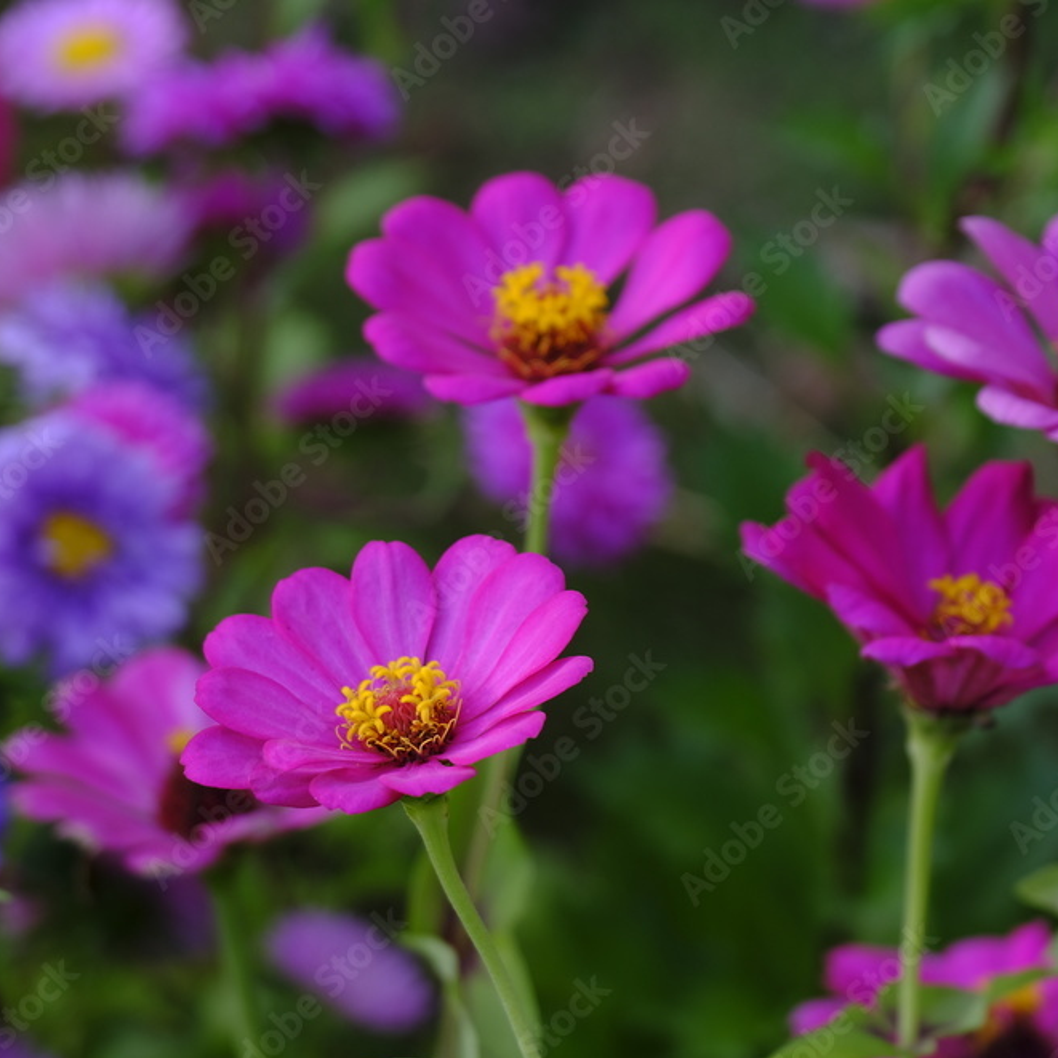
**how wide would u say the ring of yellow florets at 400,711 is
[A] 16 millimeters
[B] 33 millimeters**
A

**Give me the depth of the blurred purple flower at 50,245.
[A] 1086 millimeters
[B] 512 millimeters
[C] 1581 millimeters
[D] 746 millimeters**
B

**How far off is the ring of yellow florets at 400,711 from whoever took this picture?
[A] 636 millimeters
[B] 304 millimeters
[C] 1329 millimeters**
B

